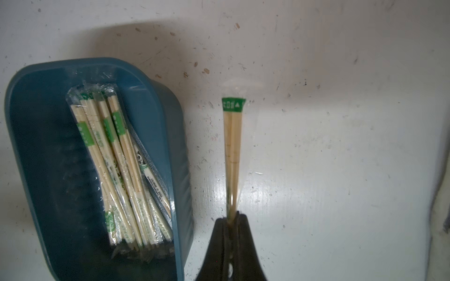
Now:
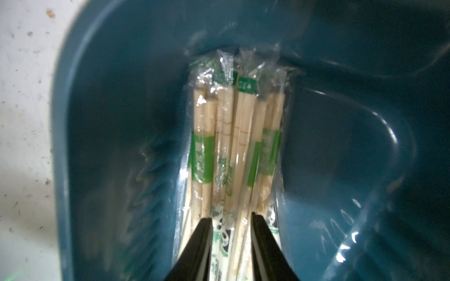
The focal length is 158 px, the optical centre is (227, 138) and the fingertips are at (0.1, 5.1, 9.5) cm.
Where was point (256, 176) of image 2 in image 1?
[114, 136]
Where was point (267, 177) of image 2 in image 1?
[122, 136]
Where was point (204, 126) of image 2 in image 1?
[80, 119]
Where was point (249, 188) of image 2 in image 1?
[112, 143]
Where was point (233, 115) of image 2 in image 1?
[89, 110]
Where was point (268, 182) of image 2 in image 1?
[124, 138]
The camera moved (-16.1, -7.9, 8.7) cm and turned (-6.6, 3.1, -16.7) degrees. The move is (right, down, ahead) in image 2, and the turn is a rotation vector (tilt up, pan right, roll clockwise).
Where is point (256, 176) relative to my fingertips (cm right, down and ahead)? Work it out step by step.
Match in image 1: (114, 136)
Lens distortion: small
Corrected for the turn = (114, 136) rotated by (6.6, -3.1, 16.7) degrees = (107, 82)
Parallax in x = 107 - 256 = -149 px
Pixels from centre = 107 - 227 = -120 px
Depth = (focal length * move right - pixels from centre * move ahead) / parallax = (158 * (-16.1) - (-120) * 8.7) / (-149) = (-2543.8 - (-1044)) / (-149) = -1499.8 / (-149) = 10.1 cm
Right of the camera = (x - centre x) * depth / focal length = (256 - 227) * 10.1 / 158 = 1.9 cm
Down from the camera = (y - centre y) * depth / focal length = (176 - 138) * 10.1 / 158 = 2.4 cm
From the fingertips = (right, down, depth) - fingertips = (1.9, 2.4, 10.1) - (0.1, 5.1, 9.5) = (1.8, -2.7, 0.6) cm
Between the fingers? no
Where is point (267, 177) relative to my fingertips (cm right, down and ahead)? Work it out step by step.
Match in image 1: (122, 136)
Lens distortion: small
Corrected for the turn = (122, 136) rotated by (6.6, -3.1, 16.7) degrees = (115, 84)
Parallax in x = 115 - 267 = -152 px
Pixels from centre = 115 - 227 = -112 px
Depth = (focal length * move right - pixels from centre * move ahead) / parallax = (158 * (-16.1) - (-112) * 8.7) / (-152) = (-2543.8 - (-974.4)) / (-152) = -1569.4 / (-152) = 10.3 cm
Right of the camera = (x - centre x) * depth / focal length = (267 - 227) * 10.3 / 158 = 2.6 cm
Down from the camera = (y - centre y) * depth / focal length = (177 - 138) * 10.3 / 158 = 2.5 cm
From the fingertips = (right, down, depth) - fingertips = (2.6, 2.5, 10.3) - (0.1, 5.1, 9.5) = (2.5, -2.6, 0.8) cm
Between the fingers? no
